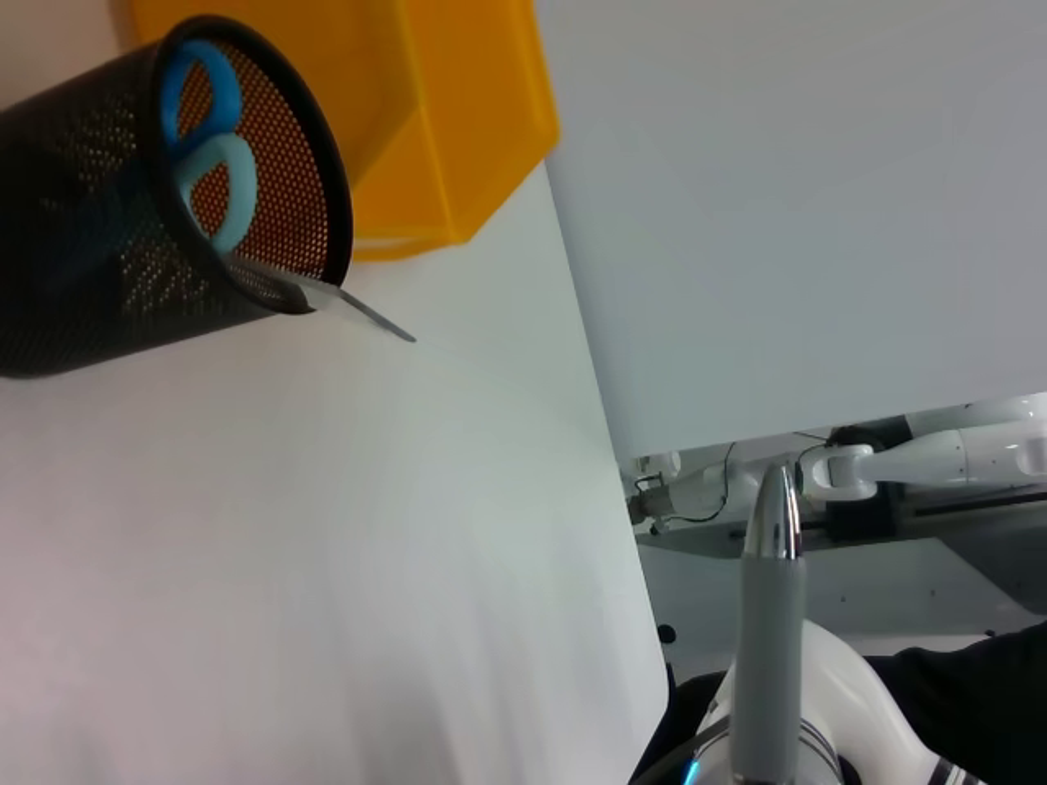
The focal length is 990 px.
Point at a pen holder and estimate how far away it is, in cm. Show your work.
Pixel: (98, 246)
Edge pixels: (120, 57), (188, 337)
Apparent size = √((188 − 120)² + (337 − 57)²) = 288 px
Real size ≈ 7.7 cm
Distance = focal length × real size / apparent size = 990 × 7.7 / 288 = 26.5 cm
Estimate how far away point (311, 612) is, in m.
0.420
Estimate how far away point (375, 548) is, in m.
0.470
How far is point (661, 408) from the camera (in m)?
0.800
